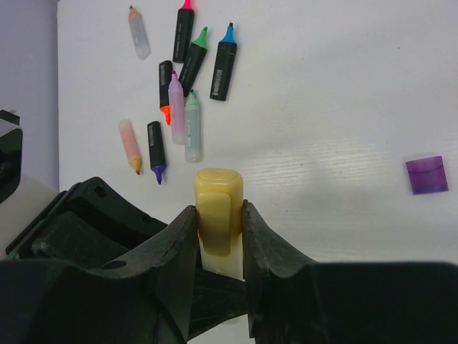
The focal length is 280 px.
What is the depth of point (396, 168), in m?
0.262
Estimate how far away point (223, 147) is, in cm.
37.5
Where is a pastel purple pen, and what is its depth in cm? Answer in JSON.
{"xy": [175, 89], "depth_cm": 39.3}
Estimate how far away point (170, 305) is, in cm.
7.4
